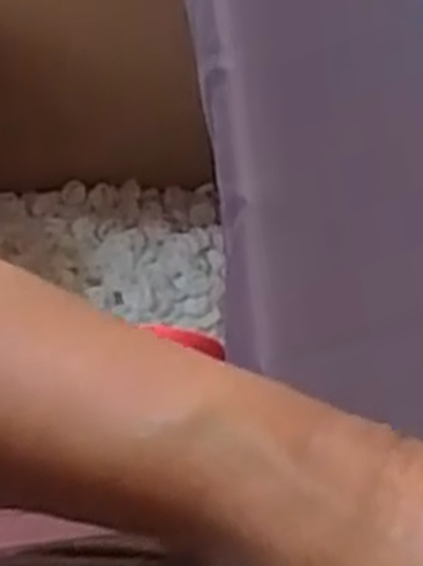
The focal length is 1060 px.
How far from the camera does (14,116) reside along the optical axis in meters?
0.855

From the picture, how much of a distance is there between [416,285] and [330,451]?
0.341ft

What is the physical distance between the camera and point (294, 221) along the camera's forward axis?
318mm

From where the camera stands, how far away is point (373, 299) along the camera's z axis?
0.308 m

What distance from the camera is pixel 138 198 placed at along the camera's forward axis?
93.0cm

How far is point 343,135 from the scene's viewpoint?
0.324 m

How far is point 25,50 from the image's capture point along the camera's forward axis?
2.633ft

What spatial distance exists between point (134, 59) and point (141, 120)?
0.066 metres

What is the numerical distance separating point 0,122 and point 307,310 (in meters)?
0.598

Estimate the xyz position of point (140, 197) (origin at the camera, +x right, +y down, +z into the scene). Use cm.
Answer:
(-6.2, -7.5, 92.9)

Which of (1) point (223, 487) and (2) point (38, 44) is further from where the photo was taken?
(2) point (38, 44)

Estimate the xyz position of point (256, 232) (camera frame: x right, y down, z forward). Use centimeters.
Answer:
(1.4, -1.5, 32.0)

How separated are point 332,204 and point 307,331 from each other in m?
0.040

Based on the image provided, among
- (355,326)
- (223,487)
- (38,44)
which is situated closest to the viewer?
(223,487)

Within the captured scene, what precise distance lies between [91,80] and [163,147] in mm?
95

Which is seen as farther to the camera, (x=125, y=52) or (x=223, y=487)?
(x=125, y=52)

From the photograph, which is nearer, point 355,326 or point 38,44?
point 355,326

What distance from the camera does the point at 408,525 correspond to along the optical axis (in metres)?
0.200

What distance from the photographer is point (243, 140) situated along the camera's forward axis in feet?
1.090

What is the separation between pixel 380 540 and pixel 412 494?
12mm

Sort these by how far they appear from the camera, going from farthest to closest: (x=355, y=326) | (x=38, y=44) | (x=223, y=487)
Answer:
1. (x=38, y=44)
2. (x=355, y=326)
3. (x=223, y=487)

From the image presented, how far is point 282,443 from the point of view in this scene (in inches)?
8.43

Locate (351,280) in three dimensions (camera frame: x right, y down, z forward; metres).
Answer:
(0.041, -0.001, 0.311)
